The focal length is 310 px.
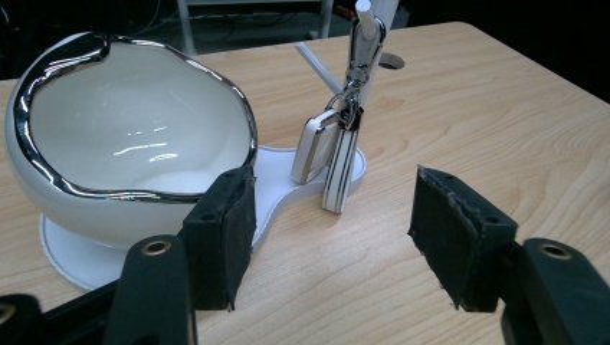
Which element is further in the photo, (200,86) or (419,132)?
(419,132)

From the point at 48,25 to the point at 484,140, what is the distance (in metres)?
1.868

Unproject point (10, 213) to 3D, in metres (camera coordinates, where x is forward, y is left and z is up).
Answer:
(0.232, 0.220, -0.030)

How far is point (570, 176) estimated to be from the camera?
33.1 cm

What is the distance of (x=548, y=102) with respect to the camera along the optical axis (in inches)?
16.83

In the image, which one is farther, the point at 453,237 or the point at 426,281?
the point at 426,281

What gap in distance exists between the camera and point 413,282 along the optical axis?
232 millimetres

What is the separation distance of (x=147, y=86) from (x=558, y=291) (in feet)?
0.807

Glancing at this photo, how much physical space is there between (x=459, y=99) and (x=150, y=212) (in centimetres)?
39.4

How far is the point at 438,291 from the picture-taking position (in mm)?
229

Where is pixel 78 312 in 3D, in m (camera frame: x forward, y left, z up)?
(0.061, 0.045, -0.027)

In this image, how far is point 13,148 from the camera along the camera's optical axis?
145mm

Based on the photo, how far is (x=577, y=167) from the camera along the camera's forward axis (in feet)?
1.123

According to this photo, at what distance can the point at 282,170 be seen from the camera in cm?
27.3

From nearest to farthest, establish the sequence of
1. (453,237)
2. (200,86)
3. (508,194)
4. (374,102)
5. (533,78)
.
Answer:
1. (453,237)
2. (200,86)
3. (508,194)
4. (374,102)
5. (533,78)

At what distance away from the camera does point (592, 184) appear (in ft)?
1.069

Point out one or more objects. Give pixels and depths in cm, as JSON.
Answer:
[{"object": "white bowl", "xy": [130, 144], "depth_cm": 22.9}]

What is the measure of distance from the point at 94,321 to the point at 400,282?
20.9 centimetres
